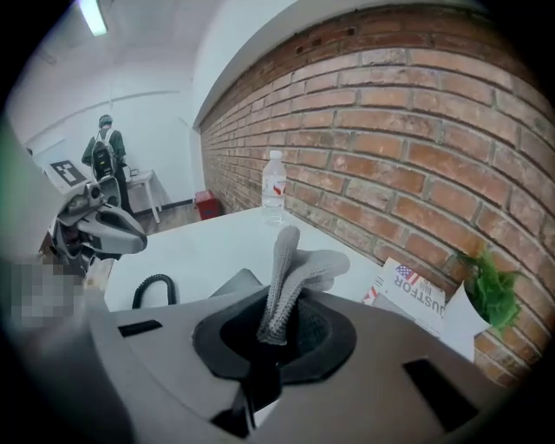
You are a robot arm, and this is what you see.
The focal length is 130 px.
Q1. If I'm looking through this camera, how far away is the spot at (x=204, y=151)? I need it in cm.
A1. It's roughly 173.9 cm from the lens.

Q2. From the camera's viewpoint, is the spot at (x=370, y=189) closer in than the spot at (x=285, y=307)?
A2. no

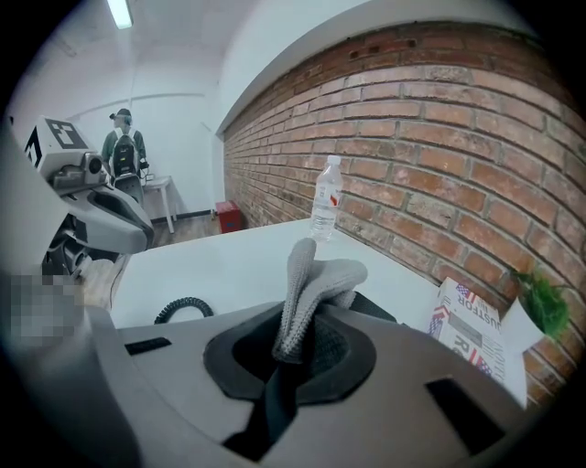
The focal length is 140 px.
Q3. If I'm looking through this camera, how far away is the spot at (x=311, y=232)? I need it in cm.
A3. It's roughly 40.1 cm from the lens.

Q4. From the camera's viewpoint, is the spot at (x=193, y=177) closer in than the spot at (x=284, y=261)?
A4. no

